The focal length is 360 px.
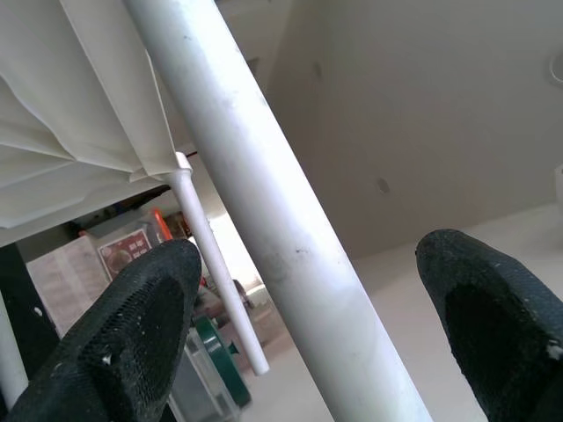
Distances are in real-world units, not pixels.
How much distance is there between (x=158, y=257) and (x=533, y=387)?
0.075 metres

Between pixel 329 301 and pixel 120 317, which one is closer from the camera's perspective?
pixel 120 317

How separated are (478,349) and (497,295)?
1.4 cm

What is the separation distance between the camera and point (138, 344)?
0.212 ft

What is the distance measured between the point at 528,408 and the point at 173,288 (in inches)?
2.78

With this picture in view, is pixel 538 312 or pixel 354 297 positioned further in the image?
pixel 354 297

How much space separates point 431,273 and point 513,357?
2.9 cm

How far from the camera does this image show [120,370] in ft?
0.198

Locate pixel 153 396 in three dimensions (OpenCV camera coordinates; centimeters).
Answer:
(-2.5, 3.6, 6.9)

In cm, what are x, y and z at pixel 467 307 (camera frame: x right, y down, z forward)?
(3.9, 2.1, 7.5)

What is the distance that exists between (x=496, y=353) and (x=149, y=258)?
7.3 centimetres

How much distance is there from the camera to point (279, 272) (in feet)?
0.362

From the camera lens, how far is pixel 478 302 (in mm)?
72

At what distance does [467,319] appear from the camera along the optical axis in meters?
0.076

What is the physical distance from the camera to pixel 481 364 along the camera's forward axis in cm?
7.3

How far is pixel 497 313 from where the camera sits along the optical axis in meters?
0.066

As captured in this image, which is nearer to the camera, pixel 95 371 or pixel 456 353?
pixel 95 371

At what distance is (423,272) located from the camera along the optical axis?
9.6 cm

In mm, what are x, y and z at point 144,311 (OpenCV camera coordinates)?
(-26, 20, 68)

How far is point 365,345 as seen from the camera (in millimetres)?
105

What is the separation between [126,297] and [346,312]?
6.4 centimetres
